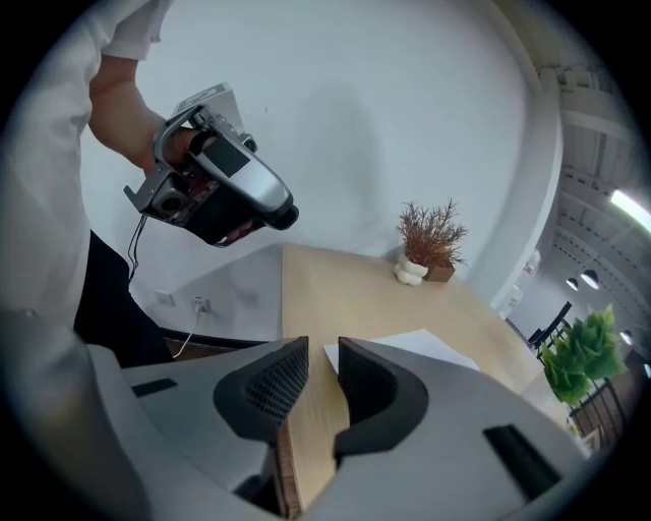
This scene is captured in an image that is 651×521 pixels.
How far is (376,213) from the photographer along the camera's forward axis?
0.54 m

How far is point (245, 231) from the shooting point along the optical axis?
0.15 m

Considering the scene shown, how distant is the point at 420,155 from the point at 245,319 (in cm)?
102.3

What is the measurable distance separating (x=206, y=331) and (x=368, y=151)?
3.597 feet

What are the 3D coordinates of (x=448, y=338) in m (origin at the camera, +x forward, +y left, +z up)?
(0.296, -0.310, -0.187)

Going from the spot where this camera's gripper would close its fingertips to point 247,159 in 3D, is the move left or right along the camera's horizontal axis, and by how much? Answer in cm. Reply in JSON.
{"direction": "left", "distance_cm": 4.3}

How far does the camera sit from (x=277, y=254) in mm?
543

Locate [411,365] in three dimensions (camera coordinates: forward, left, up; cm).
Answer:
(6.3, -4.5, -5.3)

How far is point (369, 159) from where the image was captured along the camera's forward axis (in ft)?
1.41

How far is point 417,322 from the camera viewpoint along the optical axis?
327 mm

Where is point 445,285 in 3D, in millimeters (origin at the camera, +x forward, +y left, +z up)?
(580, -546, -102)

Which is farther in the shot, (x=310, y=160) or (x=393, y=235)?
(x=393, y=235)

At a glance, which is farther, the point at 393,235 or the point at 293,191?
the point at 393,235

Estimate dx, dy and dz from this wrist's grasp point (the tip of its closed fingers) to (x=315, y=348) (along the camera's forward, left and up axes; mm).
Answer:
(110, 4, -78)

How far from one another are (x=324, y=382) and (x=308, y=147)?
0.53 m

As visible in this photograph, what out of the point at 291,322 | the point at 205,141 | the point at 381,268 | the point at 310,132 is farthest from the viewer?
the point at 381,268

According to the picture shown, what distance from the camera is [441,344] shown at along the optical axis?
0.26m

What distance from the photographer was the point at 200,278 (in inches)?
20.43

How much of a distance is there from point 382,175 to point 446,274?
0.50 m

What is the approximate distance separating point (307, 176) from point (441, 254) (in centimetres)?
46.2

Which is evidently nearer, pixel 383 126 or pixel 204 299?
pixel 383 126

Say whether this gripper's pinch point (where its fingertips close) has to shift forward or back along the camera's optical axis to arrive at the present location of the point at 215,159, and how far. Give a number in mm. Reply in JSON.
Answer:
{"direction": "back", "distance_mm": 26}

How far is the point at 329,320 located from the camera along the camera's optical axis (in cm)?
27.4

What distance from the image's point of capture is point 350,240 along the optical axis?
577 millimetres

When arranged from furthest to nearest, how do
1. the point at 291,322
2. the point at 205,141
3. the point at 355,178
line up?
the point at 355,178, the point at 291,322, the point at 205,141

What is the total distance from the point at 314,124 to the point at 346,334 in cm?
52.7

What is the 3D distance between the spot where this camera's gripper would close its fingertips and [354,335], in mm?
180
